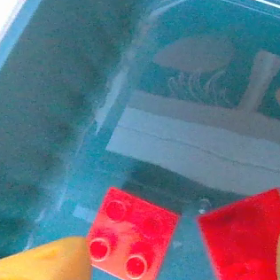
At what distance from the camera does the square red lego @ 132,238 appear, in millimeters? I'd estimate 140 mm.
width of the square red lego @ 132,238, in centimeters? Best guess: 3.2 cm.
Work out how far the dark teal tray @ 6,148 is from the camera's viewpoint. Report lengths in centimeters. The depth is 13.0 cm.
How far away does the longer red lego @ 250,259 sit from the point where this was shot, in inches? Somewhere near 5.0 in.
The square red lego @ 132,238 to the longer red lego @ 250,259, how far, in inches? ~1.8 in
